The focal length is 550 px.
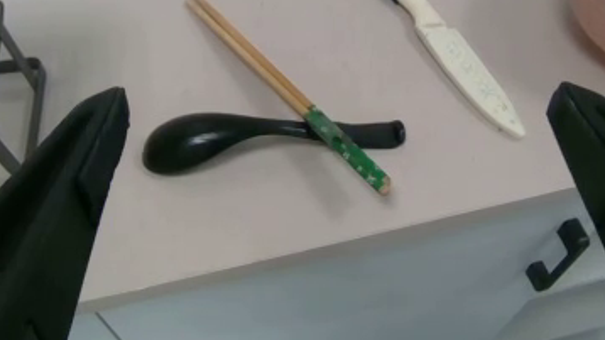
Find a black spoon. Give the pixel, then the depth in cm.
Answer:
[201,139], 33.3 cm

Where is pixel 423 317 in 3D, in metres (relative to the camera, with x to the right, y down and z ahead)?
(0.116, 0.141, 0.545)

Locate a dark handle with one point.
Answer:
(565,261)

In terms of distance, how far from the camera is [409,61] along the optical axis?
1.316 feet

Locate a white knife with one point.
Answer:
(443, 41)

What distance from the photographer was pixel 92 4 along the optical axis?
17.42 inches

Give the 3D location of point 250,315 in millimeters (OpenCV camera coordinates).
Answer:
(-38, 105, 412)

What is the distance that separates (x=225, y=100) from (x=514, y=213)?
0.20m

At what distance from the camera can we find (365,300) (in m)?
0.45

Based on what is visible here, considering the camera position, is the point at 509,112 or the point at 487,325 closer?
the point at 509,112

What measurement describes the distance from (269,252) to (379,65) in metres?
0.17

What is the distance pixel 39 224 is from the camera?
3.47 inches

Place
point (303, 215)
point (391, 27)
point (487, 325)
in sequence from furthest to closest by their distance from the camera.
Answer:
1. point (487, 325)
2. point (391, 27)
3. point (303, 215)

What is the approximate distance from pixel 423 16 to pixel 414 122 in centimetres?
9.9

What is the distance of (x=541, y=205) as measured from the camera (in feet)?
1.11

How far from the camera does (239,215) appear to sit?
1.072 ft

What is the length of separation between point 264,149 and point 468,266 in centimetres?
20.8

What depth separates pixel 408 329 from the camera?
0.57 m

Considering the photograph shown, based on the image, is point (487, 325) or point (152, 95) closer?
point (152, 95)

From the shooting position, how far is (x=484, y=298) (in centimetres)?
55.2
